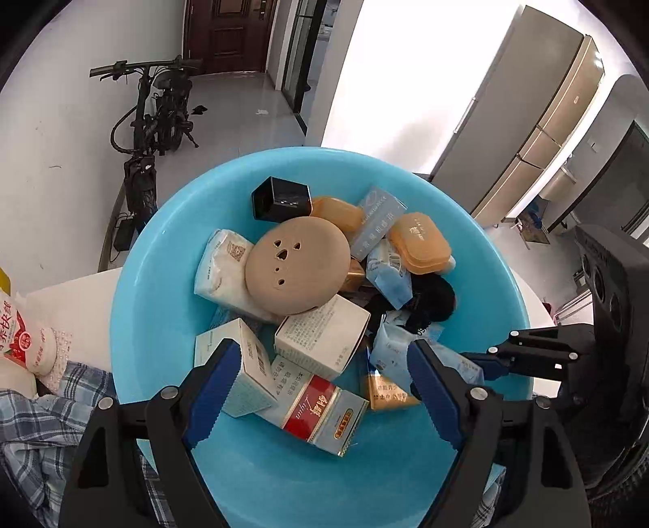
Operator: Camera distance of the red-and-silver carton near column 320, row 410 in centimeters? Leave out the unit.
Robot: 18.0
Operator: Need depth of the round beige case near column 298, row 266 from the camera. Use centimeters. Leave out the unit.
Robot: 17.4
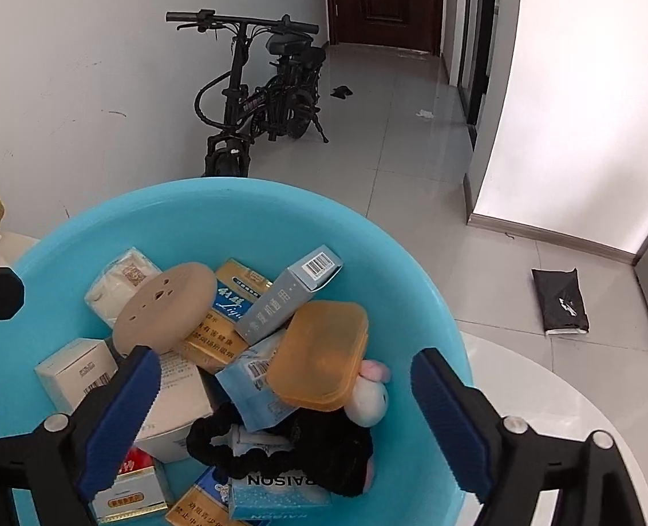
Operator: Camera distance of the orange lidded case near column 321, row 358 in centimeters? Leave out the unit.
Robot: 16.7
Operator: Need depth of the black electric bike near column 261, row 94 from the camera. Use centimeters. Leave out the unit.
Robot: 126.8
